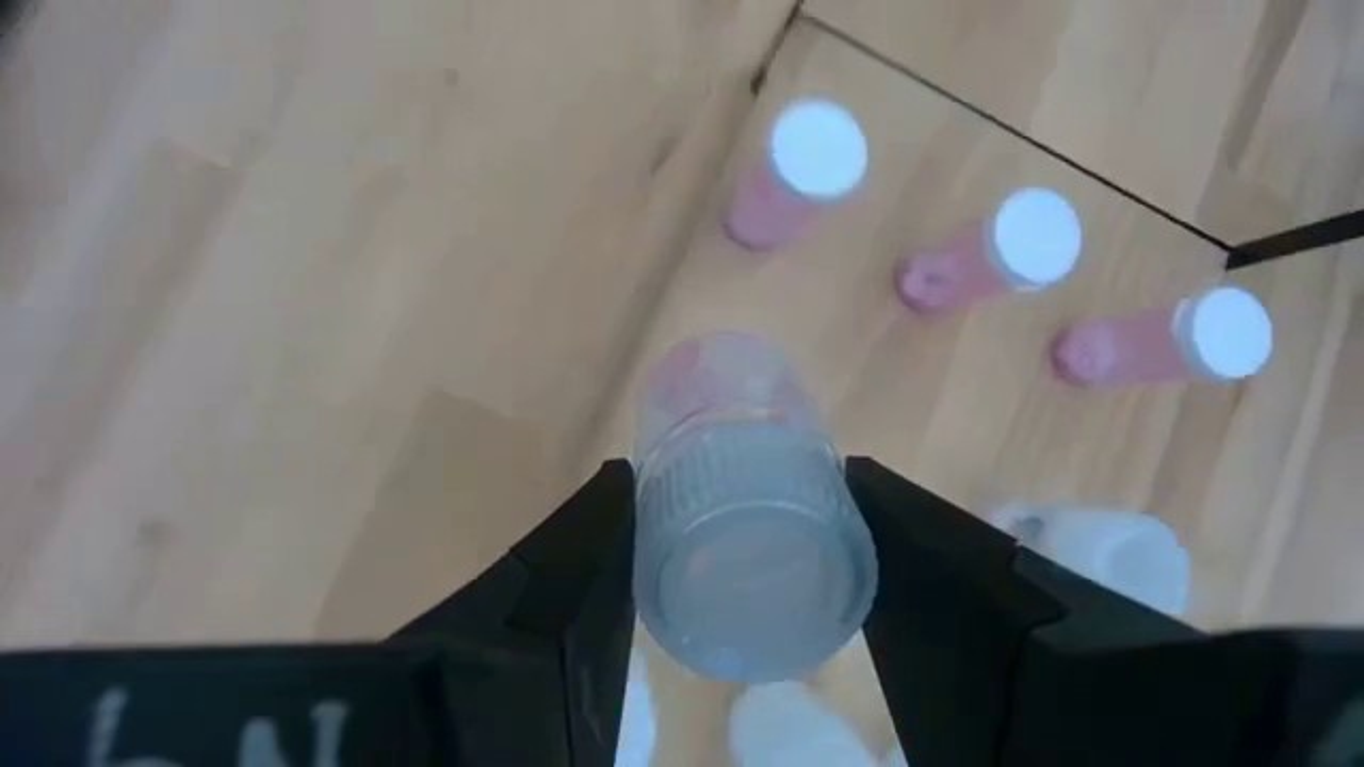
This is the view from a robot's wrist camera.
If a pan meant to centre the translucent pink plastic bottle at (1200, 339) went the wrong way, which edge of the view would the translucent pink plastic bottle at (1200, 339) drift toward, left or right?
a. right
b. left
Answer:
a
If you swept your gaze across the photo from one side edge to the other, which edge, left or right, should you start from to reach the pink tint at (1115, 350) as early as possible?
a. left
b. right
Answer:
b
